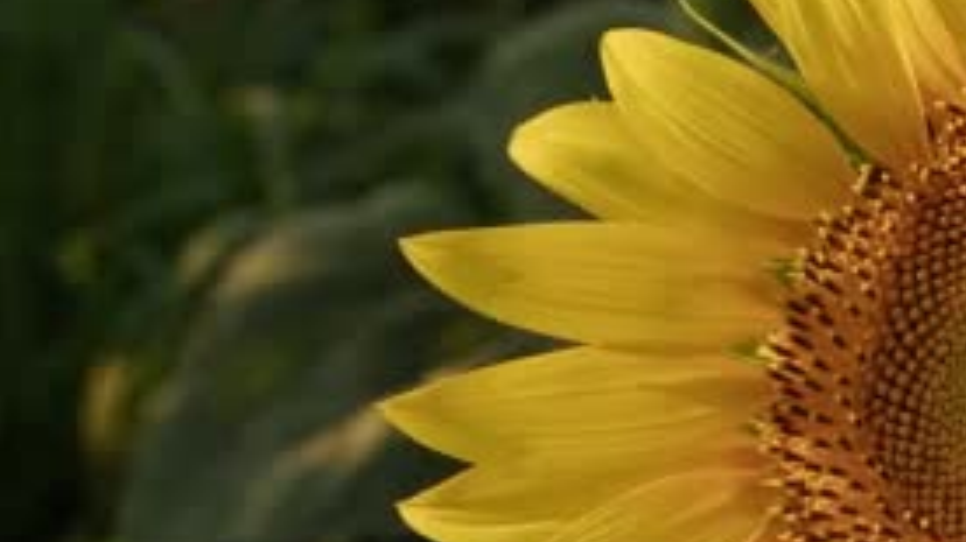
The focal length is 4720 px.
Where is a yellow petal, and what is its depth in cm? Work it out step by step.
Pixel: (579, 403)
Opposite edges: (390, 417), (768, 389)
Span in pixels = √((768 - 390)² + (417 - 389)²) = 379 px
Real span ≈ 5.8 cm
Distance = focal length · real span / span in pixels = 4720 · 5.8 / 379 = 72.2 cm
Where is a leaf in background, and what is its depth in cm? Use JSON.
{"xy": [292, 393], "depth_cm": 103.2}
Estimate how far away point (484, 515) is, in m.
0.727
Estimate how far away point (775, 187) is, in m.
0.737
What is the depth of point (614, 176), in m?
0.724
